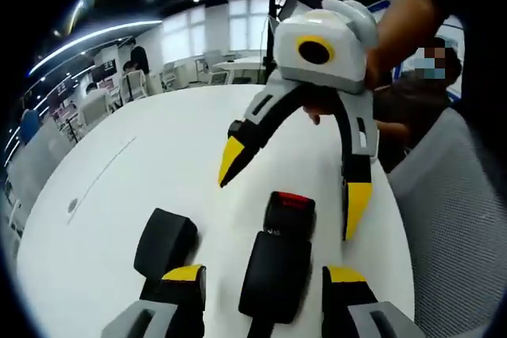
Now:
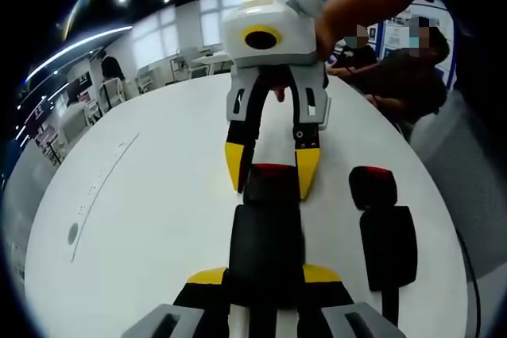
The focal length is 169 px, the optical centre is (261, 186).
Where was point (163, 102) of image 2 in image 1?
[165, 107]
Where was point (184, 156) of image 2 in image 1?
[156, 160]
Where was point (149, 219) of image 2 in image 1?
[119, 203]
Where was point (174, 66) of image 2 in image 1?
[199, 66]
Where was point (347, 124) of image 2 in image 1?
[311, 145]
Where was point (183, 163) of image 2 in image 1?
[153, 166]
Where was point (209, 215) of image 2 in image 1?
[152, 208]
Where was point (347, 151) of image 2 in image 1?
[290, 173]
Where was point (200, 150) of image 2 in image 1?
[168, 157]
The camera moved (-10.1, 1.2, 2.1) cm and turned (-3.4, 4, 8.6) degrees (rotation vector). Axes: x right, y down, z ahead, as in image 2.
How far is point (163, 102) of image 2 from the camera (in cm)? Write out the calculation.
Same point in image 1: (165, 107)
Lens distortion: too large to triangulate
Estimated depth ≈ 39.6 cm
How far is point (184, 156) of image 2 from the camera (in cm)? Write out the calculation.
Same point in image 1: (156, 160)
Lens distortion: too large to triangulate
Estimated depth ≈ 21.9 cm
